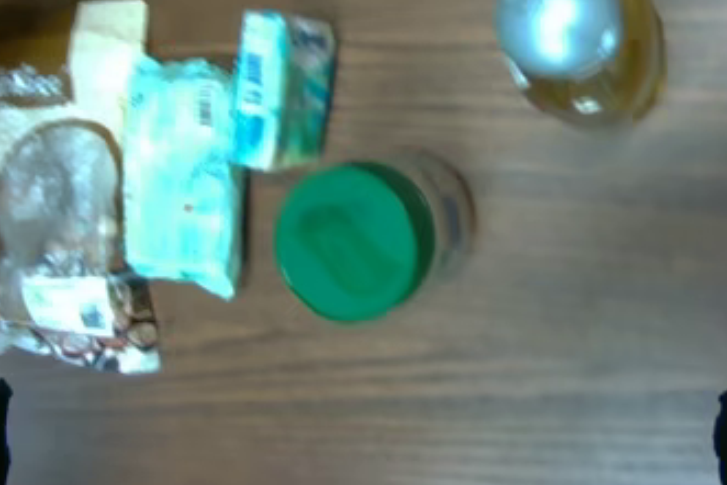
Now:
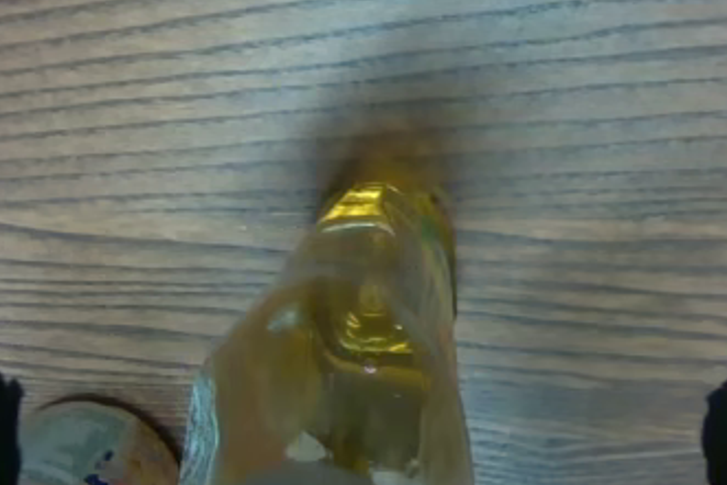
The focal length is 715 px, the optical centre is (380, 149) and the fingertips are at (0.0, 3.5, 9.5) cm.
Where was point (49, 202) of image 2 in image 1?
[389, 26]
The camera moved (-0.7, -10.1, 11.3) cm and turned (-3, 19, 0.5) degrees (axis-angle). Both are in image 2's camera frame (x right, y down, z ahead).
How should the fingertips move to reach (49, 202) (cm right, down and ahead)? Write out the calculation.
In image 1: (389, 26)
Lens distortion: small
Without the rotation = (389, 26) rotated by (3, -19, -0.5) degrees = (141, -20)
Disparity in y = -20 - 202 = -222 px
Pixels from centre = -20 - 149 = -169 px
Depth = (focal length * move down - pixels from centre * move ahead) / disparity = (715 * (-10.1) - (-169) * 11.3) / (-222) = (-7221.5 - (-1909.7)) / (-222) = -5311.8 / (-222) = 23.9 cm
Right of the camera = (x - centre x) * depth / focal length = (49 - 380) * 23.9 / 715 = -11.1 cm
Down from the camera = (y - centre y) * depth / focal length = (202 - 149) * 23.9 / 715 = 1.8 cm
Offset = (right, down, depth) - fingertips = (-11.1, 1.8, 23.9) - (0.0, 3.5, 9.5) = (-11.1, -1.7, 14.4) cm
Between the fingers? no
